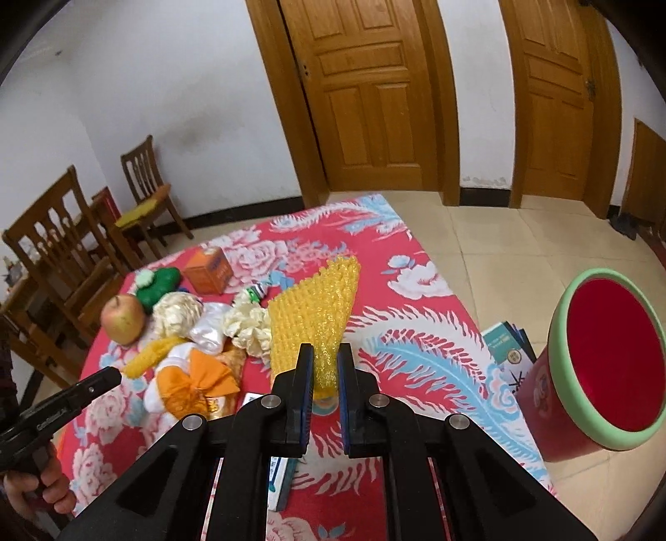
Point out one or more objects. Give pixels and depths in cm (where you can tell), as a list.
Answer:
- red floral table (416, 350): 20.4 cm
- yellow foam net (314, 308)

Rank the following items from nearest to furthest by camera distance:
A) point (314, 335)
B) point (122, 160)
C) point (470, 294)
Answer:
point (314, 335) < point (470, 294) < point (122, 160)

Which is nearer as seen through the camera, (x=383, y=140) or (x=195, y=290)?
(x=195, y=290)

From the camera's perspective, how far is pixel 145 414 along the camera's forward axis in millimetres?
205

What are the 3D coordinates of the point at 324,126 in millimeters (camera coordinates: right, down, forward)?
(-18, -1044, 1465)

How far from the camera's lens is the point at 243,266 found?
0.360 meters

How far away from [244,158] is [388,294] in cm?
157.5

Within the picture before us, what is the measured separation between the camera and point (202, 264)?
295 mm

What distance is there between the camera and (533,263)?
924 millimetres

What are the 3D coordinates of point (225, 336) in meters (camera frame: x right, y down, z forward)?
(-0.099, 0.050, 0.234)

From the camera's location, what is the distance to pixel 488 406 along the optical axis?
149mm

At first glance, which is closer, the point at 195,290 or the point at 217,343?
the point at 217,343

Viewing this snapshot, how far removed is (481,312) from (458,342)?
2.586 ft

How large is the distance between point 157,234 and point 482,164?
2.511 m

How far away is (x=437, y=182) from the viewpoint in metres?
1.503

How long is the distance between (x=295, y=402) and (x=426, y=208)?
154.9 centimetres

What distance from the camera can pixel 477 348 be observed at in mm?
187

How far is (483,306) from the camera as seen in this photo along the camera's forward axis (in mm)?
850
